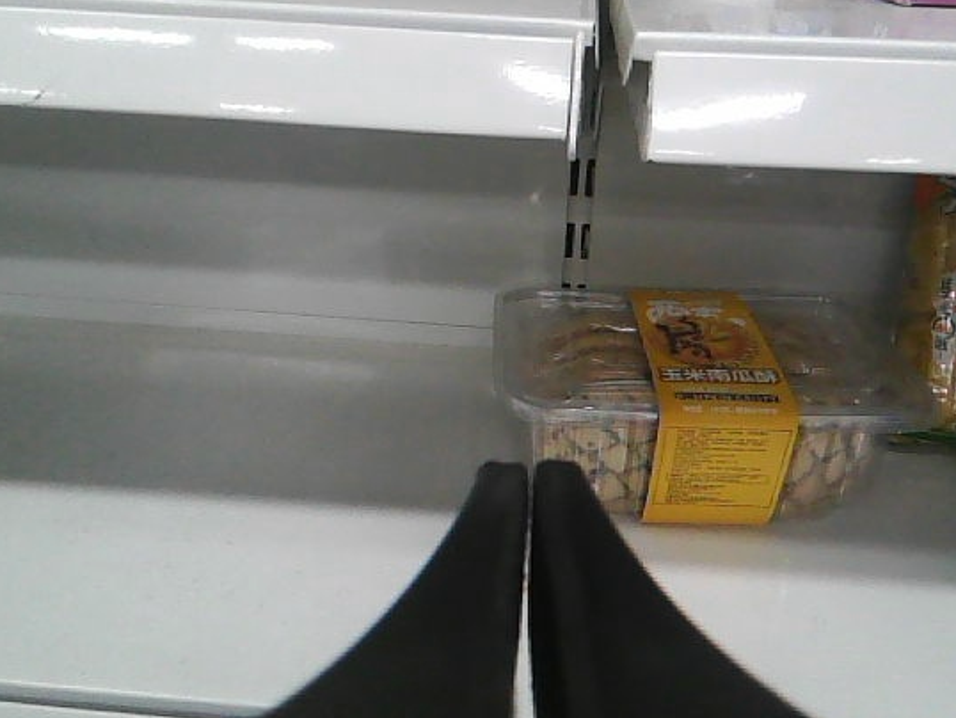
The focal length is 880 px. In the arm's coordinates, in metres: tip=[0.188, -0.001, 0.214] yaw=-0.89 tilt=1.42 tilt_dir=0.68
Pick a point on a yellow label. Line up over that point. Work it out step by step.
Yellow label: at (729, 406)
Going straight down, the gripper lands: below the picture
Error right in the picture ≈ 0.114 m
Error up in the picture ≈ 0.279 m
Picture right, in the arm's axes = (cos(yaw), sin(yaw)) = (cos(-0.89), sin(-0.89)) = (0.629, -0.777)
Picture up, in the arm's axes = (-sin(yaw), cos(yaw)) = (0.777, 0.629)
Move = error right · picture right + error up · picture up = 0.114 · (0.629, -0.777) + 0.279 · (0.777, 0.629) = (0.288, 0.087) m
Target = tip + move = (0.188, -0.001) + (0.288, 0.087) = (0.476, 0.086) m
Length of the move = √(0.288² + 0.087²) = 0.301 m
Lined up before the move (within 0.02 m)? 0.301 ≥ 0.02, so no
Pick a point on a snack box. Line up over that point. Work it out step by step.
Snack box: at (574, 377)
Going straight down, the gripper lands: below the picture
Error right in the picture ≈ 0.036 m
Error up in the picture ≈ 0.314 m
Picture right, in the arm's axes = (cos(yaw), sin(yaw)) = (cos(-0.89), sin(-0.89)) = (0.629, -0.777)
Picture up, in the arm's axes = (-sin(yaw), cos(yaw)) = (0.777, 0.629)
Move = error right · picture right + error up · picture up = 0.036 · (0.629, -0.777) + 0.314 · (0.777, 0.629) = (0.267, 0.170) m
Target = tip + move = (0.188, -0.001) + (0.267, 0.170) = (0.455, 0.169) m
Length of the move = √(0.267² + 0.170²) = 0.317 m
Lined up before the move (within 0.02 m)? 0.317 ≥ 0.02, so no
